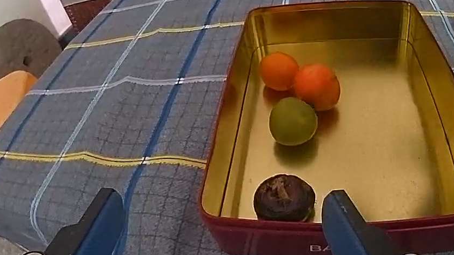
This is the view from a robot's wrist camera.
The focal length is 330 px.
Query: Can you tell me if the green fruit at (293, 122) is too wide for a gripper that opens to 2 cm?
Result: yes
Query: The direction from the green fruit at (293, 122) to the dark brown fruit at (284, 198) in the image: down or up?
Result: down
